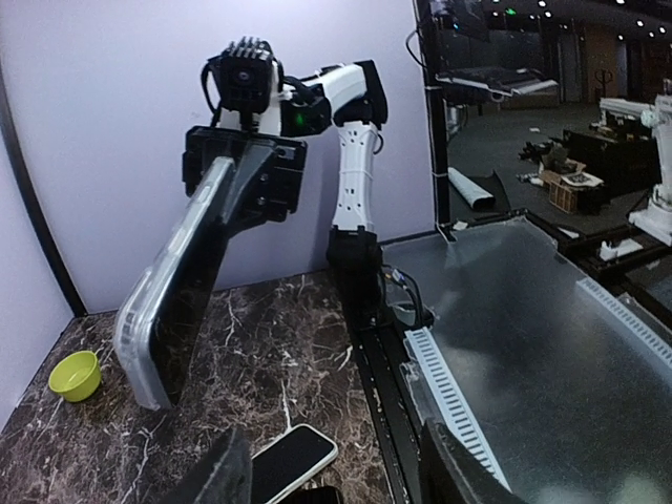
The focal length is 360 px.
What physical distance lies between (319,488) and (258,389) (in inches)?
8.18

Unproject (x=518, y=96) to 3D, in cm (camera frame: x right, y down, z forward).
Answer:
(37.6, -31.0, 59.6)

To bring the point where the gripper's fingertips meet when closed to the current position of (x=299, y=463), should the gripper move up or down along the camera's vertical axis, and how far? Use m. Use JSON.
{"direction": "down", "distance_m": 0.196}

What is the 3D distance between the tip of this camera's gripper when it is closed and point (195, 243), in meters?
0.119

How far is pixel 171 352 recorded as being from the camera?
0.146m

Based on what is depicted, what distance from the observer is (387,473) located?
36.5 cm

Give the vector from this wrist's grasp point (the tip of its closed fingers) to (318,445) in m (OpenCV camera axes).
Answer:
(-0.013, 0.182, 0.308)

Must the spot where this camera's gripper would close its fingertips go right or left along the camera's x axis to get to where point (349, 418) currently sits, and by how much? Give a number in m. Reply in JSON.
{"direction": "right", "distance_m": 0.027}

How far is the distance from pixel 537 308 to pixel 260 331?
0.504m

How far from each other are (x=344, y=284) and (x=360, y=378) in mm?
181

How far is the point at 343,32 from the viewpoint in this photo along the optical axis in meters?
0.649

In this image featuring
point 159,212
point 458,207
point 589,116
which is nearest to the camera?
point 159,212

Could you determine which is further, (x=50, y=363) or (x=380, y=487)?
(x=50, y=363)

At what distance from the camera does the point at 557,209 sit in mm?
2620

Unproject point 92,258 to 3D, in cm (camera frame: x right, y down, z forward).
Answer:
(-62.1, 1.4, 81.8)

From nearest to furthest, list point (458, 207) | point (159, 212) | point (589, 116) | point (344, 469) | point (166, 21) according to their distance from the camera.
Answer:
1. point (344, 469)
2. point (166, 21)
3. point (159, 212)
4. point (458, 207)
5. point (589, 116)

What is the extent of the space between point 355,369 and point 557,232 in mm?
604

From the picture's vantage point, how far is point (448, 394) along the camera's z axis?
44.9 centimetres

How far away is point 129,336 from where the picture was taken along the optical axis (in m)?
0.121

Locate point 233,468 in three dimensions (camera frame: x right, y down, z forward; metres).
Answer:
(-0.024, 0.055, 0.078)

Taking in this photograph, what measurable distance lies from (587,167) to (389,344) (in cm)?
343.3

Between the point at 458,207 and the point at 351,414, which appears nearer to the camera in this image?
the point at 351,414

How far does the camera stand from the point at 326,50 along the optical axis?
66.5cm

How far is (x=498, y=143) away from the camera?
4.282 metres

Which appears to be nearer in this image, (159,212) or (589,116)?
(159,212)

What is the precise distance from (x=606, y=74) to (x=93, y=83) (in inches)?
256.24

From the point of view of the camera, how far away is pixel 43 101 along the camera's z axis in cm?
61.9
